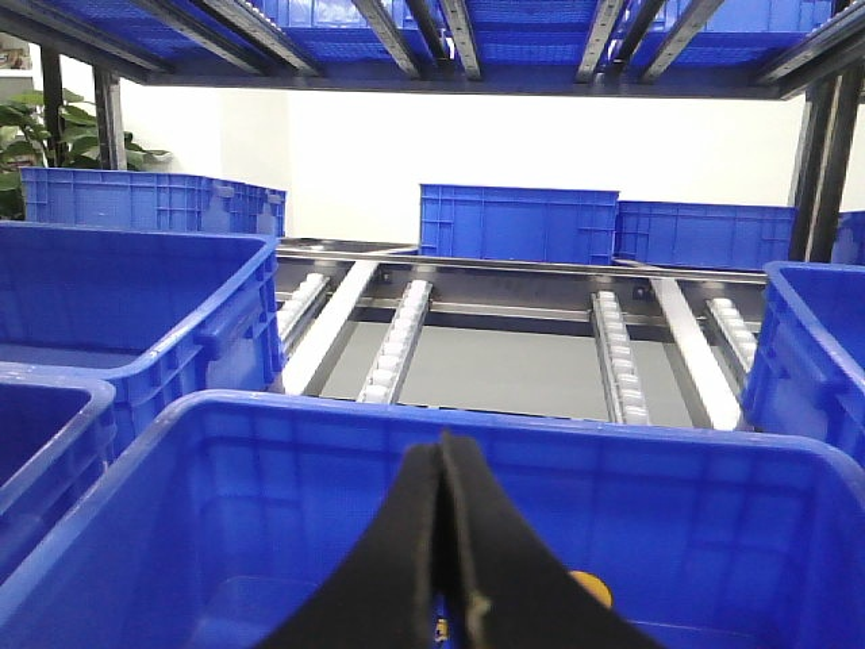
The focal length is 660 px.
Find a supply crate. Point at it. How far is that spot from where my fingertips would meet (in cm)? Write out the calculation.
Where the fingertips would meet: pixel (441, 490), depth ≈ 11.7 cm
Supply crate: pixel (565, 226), depth ≈ 134.5 cm
Ahead = object depth − fingertip depth = 134.5 − 11.7 = 122.8 cm
Right of the fingertips ≈ 25.9 cm
Down from the fingertips ≈ -20.3 cm
Total distance = √(ahead² + right² + down²) = √(122.8² + 25.9² + (-20.3)²) = 127.1 cm
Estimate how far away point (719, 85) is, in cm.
169.9
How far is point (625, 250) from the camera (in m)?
1.604
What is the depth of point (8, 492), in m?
0.355
